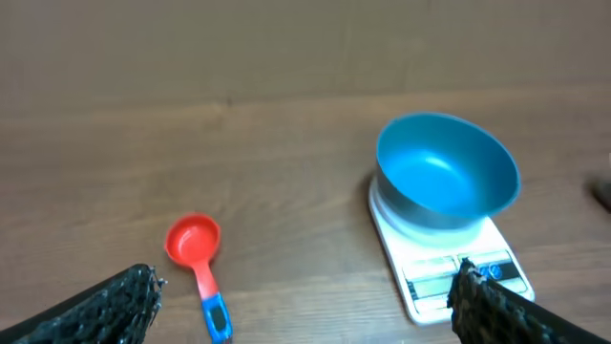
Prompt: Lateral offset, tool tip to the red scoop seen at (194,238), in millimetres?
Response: Roughly 141 mm left.

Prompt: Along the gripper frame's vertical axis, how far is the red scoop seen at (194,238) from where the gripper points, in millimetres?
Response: Go 173 mm down.

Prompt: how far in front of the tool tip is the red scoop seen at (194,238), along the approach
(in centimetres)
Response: About 24.2 cm along the axis.

